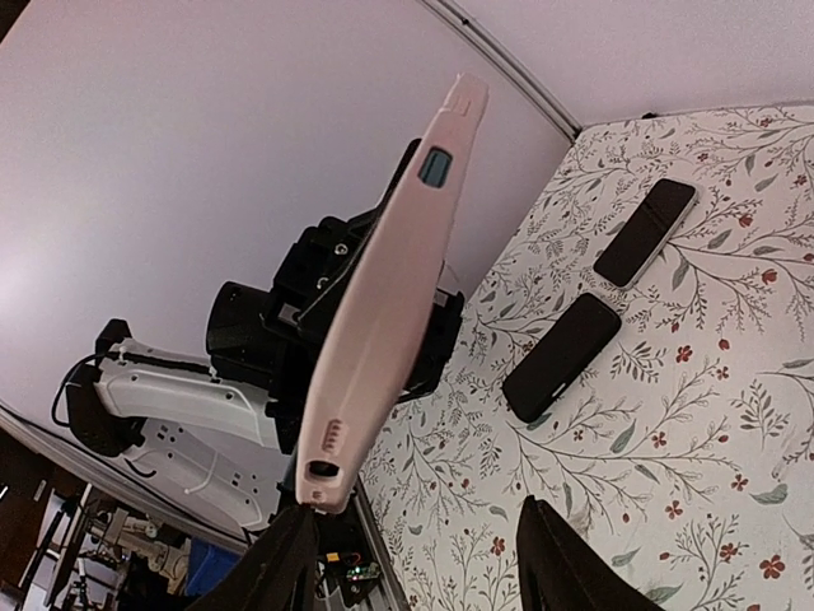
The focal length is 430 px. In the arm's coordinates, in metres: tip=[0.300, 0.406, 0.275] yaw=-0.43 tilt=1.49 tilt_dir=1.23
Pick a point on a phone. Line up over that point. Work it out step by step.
Phone: pixel (583, 330)
Going straight down, the gripper lands at: (414, 525)
Offset right in the image ≈ -0.004 m
Offset up in the image ≈ 0.299 m
Image right, in the arm's axes = (cos(yaw), sin(yaw)) = (cos(-0.43), sin(-0.43)) = (0.909, -0.417)
Image up, in the arm's axes = (-sin(yaw), cos(yaw)) = (0.417, 0.909)
Move = offset right × image right + offset up × image up = -0.004 × (0.909, -0.417) + 0.299 × (0.417, 0.909) = (0.121, 0.273) m
New position = tip + move = (0.300, 0.406) + (0.121, 0.273) = (0.421, 0.679) m
Distance to move = √(0.121² + 0.273²) = 0.299 m
Lined up to begin with (within 0.02 m)? 0.299 ≥ 0.02, so no
